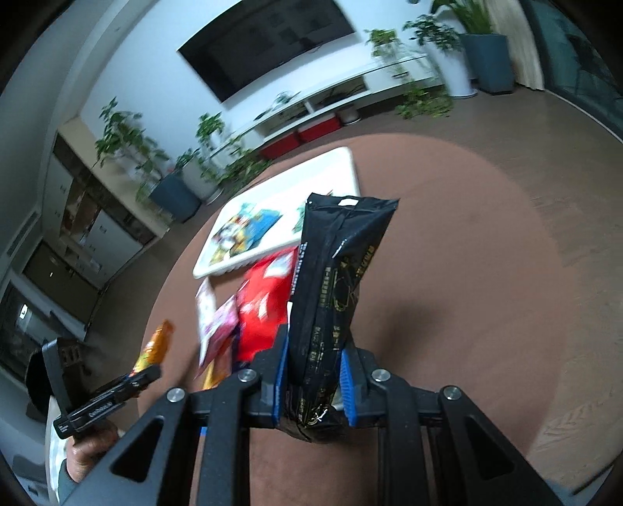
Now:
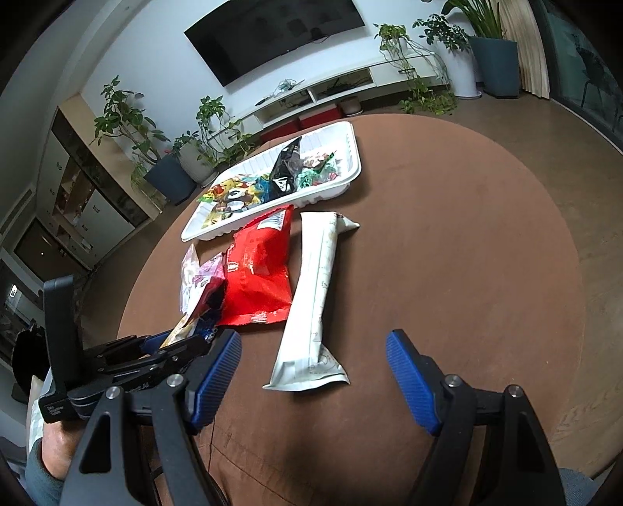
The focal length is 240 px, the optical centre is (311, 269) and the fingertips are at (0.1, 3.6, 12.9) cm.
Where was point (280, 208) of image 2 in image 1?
[286, 250]
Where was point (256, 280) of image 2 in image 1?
[268, 326]
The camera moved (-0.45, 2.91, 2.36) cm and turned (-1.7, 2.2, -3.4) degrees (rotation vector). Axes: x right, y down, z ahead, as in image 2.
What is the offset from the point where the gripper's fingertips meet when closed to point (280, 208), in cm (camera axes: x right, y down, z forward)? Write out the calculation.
Match in image 1: (286, 250)
Lens distortion: small
With the camera's turn undone = (286, 250) rotated by (1.7, -2.2, 3.4) degrees = (278, 241)
Disparity in y = 241 - 208 = 33 px
Pixels from centre = 241 - 269 = -28 px
Depth = (focal length × move down - pixels from centre × move ahead) / disparity = (240 × 2.91 - (-28) × 2.36) / 33 = (698.4 - (-66.08)) / 33 = 764.48 / 33 = 23.2 cm
Right of the camera ≈ -3.1 cm
Down from the camera ≈ -6.1 cm
Offset = (right, down, depth) - fingertips = (-3.1, -6.1, 23.2) - (0.1, 3.6, 12.9) = (-3.2, -9.7, 10.3) cm
Between the fingers? no
